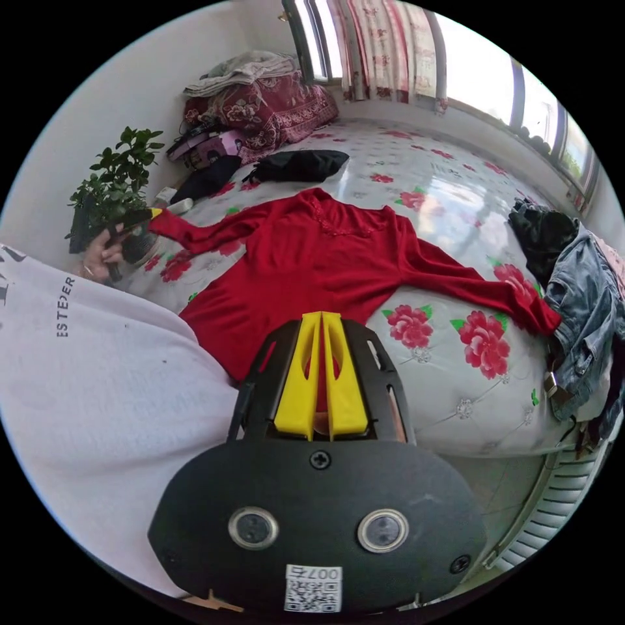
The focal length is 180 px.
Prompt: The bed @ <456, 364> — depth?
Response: Approx. 0.240 m.

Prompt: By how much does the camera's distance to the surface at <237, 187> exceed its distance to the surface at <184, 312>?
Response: Approx. 0.238 m.

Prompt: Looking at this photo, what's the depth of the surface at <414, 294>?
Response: Approx. 0.306 m.

